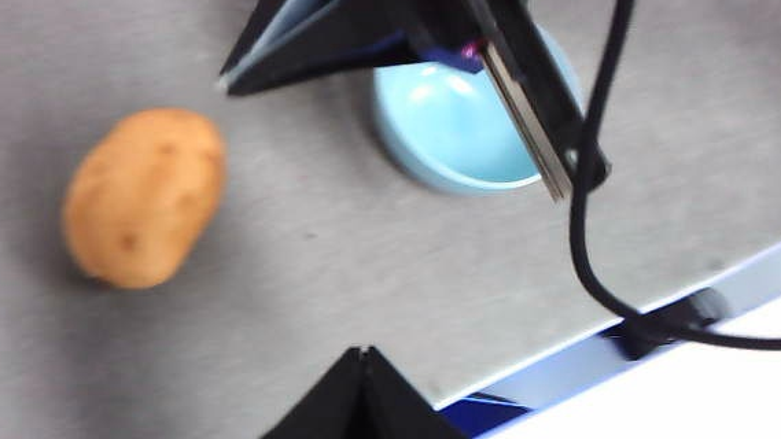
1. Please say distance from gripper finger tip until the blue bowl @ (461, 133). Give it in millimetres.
299
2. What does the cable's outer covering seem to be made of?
rubber
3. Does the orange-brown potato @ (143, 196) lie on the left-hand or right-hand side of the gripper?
left
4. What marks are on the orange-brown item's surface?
spots
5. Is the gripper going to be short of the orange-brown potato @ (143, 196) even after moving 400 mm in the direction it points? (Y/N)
N.
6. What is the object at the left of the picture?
a potato, or a toy one
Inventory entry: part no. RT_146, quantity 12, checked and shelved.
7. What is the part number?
RT_146
